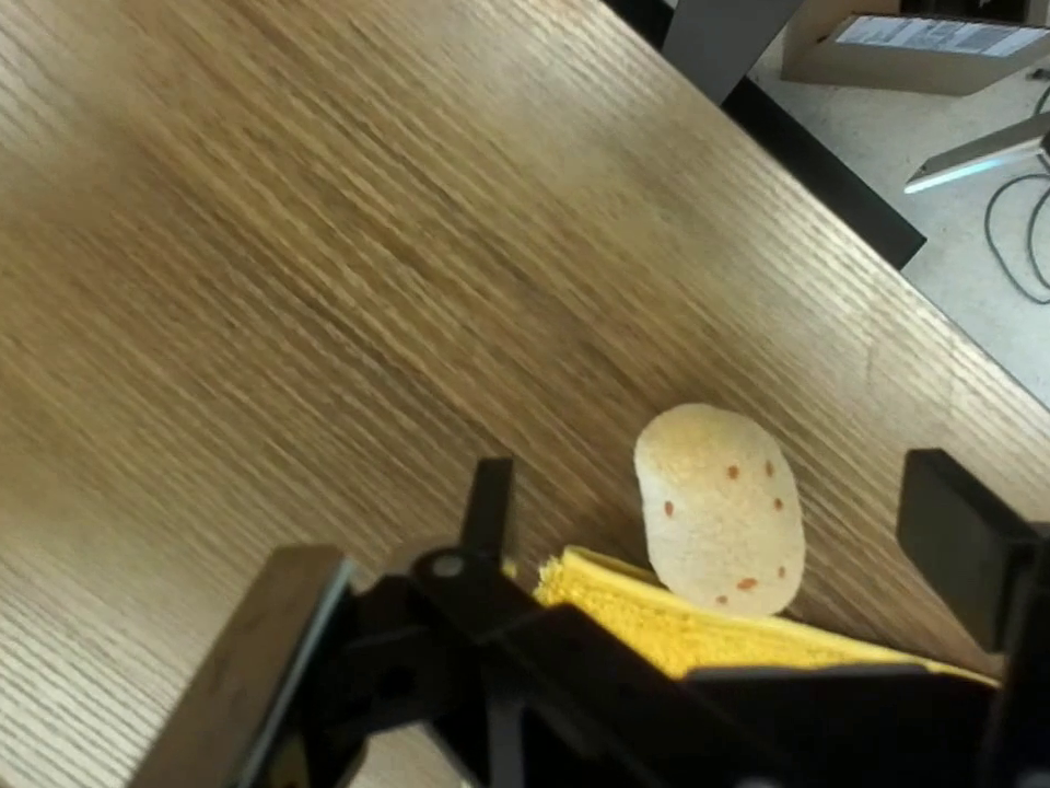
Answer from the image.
The beige toy at 723,518 has a width of 4 centimeters.
The yellow towel at 689,638 has a depth from the camera of 22 centimeters.
Going straight from the beige toy at 723,518 to the yellow towel at 689,638 covers 5 centimeters.
From where the picture was taken, the beige toy at 723,518 is about 19 centimeters away.
